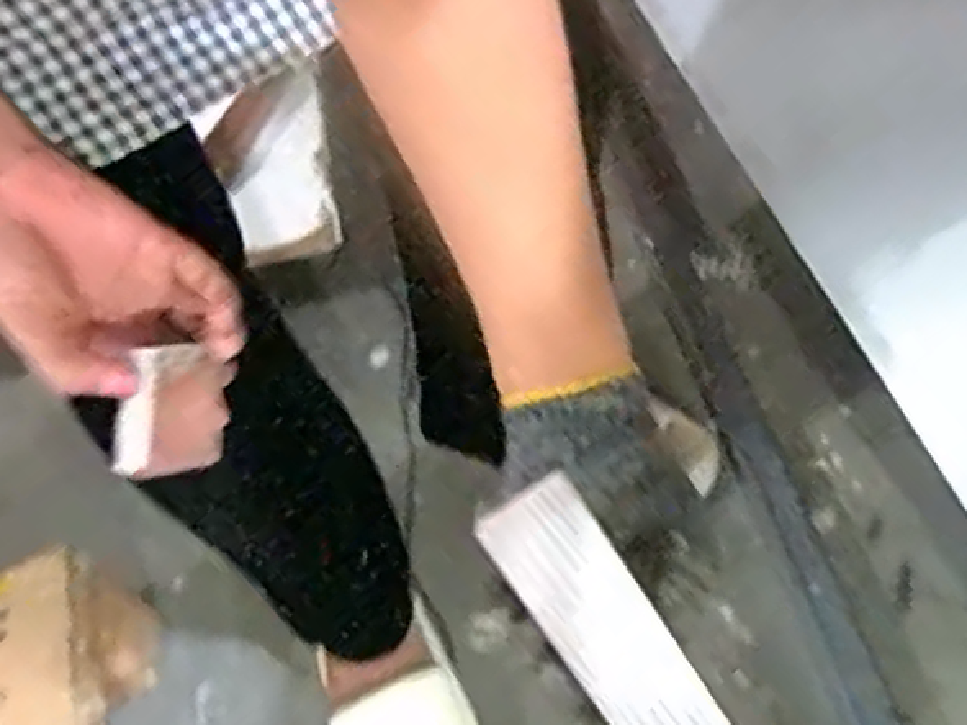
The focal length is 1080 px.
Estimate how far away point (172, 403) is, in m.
0.49
